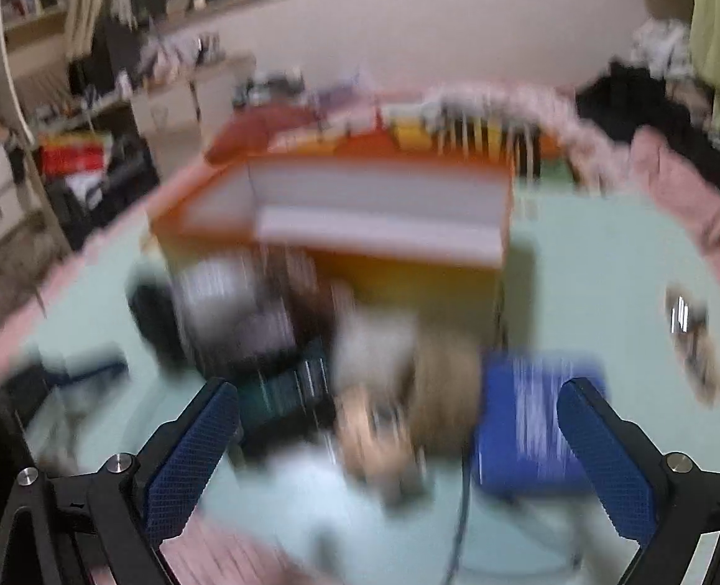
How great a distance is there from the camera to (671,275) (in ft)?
0.70

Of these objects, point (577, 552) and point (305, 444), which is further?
point (305, 444)

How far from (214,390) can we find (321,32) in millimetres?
1584

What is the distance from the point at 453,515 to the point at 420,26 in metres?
1.47

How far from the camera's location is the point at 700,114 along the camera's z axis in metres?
0.71

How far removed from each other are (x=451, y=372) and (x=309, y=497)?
8.4cm

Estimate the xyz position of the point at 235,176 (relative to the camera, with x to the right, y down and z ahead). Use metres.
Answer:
(-0.108, -0.097, 0.306)

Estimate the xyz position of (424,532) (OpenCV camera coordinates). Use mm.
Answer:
(24, 98, 132)

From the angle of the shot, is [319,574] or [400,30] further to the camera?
[400,30]

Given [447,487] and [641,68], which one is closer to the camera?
[447,487]

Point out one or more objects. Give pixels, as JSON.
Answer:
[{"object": "blue tin", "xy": [528, 426]}]

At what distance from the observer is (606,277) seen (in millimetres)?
227

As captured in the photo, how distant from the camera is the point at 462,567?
4.58 inches

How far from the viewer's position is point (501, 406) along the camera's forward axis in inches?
6.15

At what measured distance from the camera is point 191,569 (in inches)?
4.77

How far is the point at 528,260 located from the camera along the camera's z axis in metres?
0.26

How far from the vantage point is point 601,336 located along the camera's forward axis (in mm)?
190

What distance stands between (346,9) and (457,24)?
439 mm
